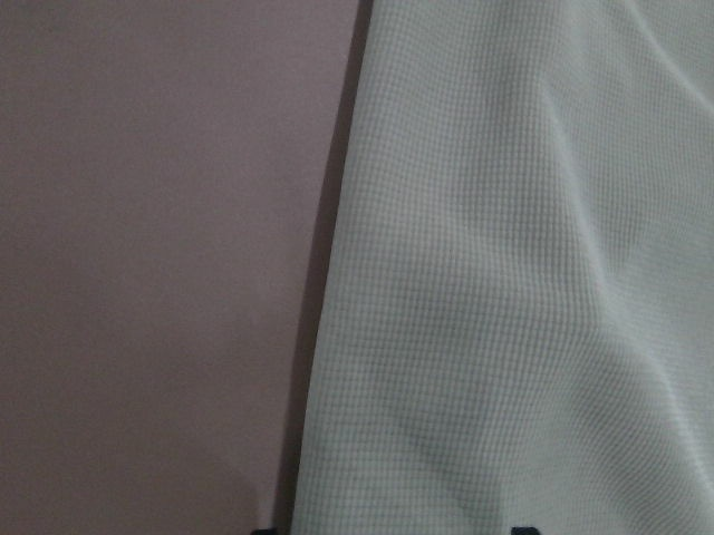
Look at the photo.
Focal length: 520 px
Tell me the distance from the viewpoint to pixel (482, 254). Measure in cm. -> I'd say 17.5 cm.
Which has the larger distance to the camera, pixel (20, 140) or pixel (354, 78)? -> Pixel (354, 78) is further away.
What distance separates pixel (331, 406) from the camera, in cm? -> Roughly 15.8 cm.
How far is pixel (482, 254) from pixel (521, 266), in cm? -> They're about 1.4 cm apart.
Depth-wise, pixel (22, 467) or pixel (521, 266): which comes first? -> The closer one is pixel (22, 467).
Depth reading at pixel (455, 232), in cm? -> 17.6 cm.
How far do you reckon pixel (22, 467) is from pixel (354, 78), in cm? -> Best guess: 14.5 cm.
